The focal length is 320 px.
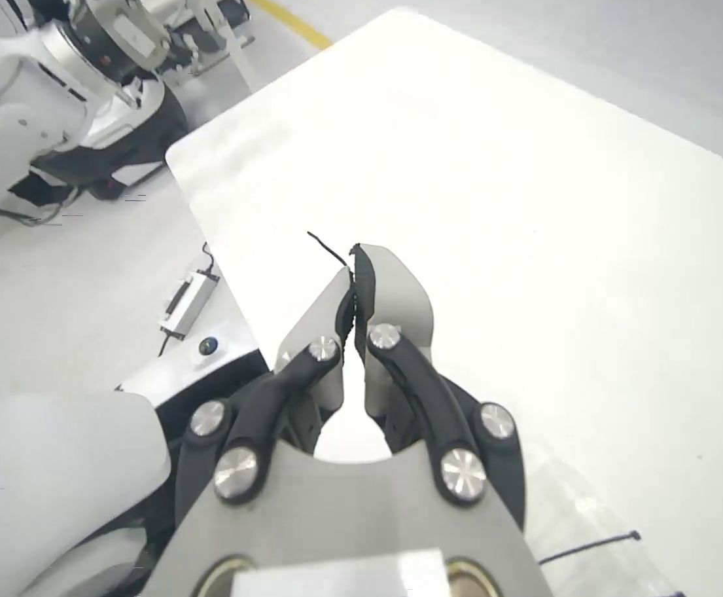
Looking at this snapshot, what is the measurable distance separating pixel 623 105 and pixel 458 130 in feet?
3.792

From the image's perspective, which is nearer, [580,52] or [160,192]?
[580,52]

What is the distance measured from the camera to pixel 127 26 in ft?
0.979

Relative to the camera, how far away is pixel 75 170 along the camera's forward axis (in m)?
1.400

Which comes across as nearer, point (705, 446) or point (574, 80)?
point (705, 446)

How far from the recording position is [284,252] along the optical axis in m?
0.416

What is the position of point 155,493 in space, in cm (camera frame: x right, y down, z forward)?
(-29.6, 27.8, 44.7)

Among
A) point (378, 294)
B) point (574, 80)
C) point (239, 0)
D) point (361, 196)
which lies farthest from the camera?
point (239, 0)

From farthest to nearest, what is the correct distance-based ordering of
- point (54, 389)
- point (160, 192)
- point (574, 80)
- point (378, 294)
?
1. point (160, 192)
2. point (54, 389)
3. point (574, 80)
4. point (378, 294)

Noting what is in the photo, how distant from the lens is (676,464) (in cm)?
26.4

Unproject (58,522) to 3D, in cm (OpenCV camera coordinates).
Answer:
(-29.0, 21.2, 29.6)

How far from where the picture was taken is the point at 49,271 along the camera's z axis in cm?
156.8

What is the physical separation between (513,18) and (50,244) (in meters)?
2.754

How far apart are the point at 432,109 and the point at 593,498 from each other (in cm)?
51.0

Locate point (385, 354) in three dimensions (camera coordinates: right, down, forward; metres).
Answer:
(0.007, 0.015, 0.088)

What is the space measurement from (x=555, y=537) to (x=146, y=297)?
5.271ft

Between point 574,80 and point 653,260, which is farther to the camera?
point 574,80

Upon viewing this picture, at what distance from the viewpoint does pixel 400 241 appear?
38.6 centimetres

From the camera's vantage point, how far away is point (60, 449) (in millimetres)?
324

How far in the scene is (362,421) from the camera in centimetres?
32.6

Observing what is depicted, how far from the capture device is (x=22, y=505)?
10.95 inches

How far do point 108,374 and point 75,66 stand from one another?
53.37 inches

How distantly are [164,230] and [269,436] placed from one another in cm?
176.2
